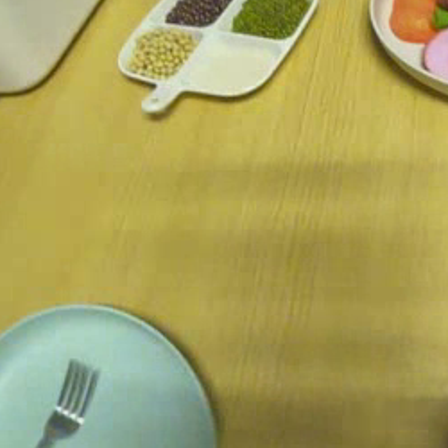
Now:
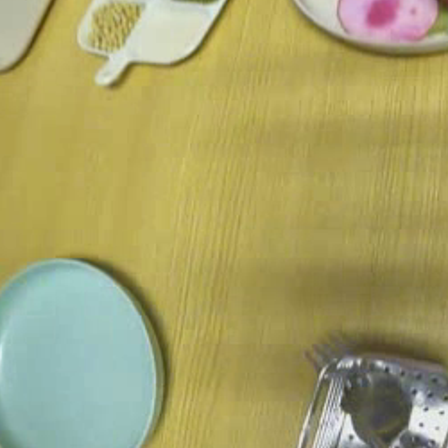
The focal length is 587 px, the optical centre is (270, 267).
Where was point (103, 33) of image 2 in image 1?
[149, 60]
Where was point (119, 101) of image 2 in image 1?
[163, 133]
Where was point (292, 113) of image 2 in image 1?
[373, 158]
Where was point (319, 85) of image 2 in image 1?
[404, 132]
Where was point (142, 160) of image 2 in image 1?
[189, 196]
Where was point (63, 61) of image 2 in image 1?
[95, 88]
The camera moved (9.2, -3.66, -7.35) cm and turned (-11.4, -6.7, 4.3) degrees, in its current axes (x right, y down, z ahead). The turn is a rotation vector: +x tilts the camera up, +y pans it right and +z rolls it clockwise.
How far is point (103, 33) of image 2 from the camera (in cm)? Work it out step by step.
In image 1: (149, 60)
Lens distortion: too large to triangulate
Estimated depth ≈ 52.2 cm
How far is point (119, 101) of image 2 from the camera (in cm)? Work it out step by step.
In image 1: (163, 133)
Lens distortion: too large to triangulate
Estimated depth ≈ 51.4 cm
